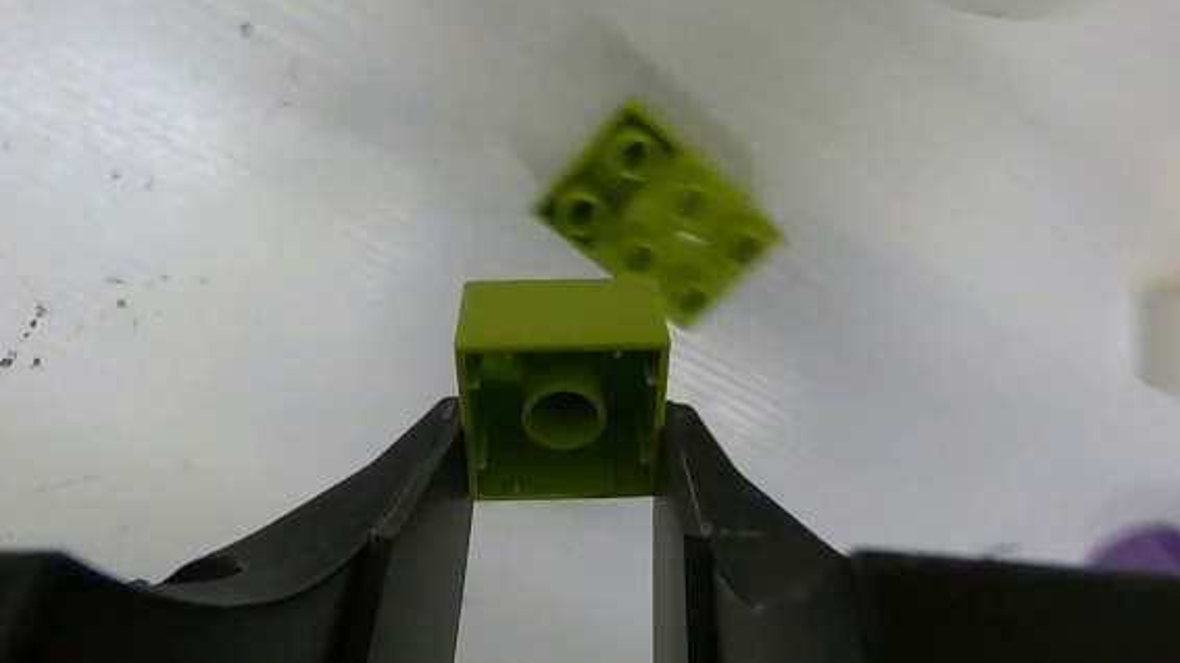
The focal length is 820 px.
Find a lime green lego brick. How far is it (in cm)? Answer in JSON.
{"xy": [563, 357], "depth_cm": 13.6}
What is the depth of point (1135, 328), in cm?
22.4
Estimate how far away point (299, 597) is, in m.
0.063
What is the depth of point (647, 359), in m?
0.134
